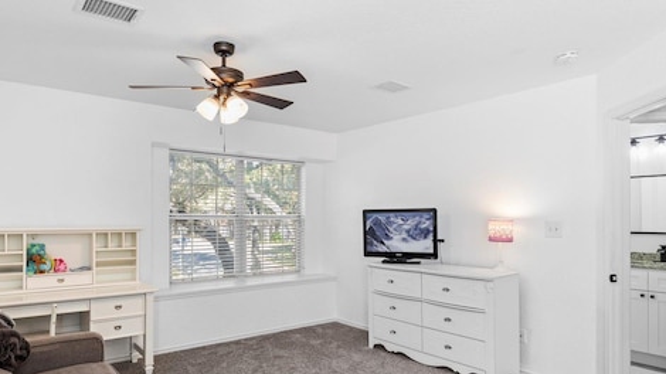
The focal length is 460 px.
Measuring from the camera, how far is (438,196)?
4.69 meters

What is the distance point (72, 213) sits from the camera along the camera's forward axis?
390cm

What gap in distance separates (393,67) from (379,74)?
185mm

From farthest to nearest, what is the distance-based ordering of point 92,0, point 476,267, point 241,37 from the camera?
point 476,267 > point 241,37 > point 92,0

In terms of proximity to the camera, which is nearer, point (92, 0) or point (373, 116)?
point (92, 0)

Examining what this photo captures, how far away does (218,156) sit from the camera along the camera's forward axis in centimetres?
508

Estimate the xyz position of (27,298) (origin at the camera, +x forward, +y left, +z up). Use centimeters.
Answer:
(320, 220, -80)

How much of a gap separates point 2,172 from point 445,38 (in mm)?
3516

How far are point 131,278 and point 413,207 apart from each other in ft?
9.49

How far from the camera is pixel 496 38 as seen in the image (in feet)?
9.28

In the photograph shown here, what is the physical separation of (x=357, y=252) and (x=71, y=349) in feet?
11.5

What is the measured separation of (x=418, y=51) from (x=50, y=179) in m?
3.17

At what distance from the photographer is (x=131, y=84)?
12.1 ft

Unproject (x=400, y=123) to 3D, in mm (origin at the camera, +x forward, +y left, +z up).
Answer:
(5103, -741, 695)

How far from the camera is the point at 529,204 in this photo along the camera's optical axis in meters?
3.92

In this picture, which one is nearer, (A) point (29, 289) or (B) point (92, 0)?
(B) point (92, 0)

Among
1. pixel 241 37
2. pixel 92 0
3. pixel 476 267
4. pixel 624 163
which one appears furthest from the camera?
pixel 476 267

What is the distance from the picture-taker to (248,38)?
2781 mm

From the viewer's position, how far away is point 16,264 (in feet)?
11.5

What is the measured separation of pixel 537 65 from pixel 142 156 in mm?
3462

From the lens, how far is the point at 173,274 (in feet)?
15.6

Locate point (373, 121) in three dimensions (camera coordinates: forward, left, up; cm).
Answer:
(516, -45, 74)

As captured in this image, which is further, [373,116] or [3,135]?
[373,116]
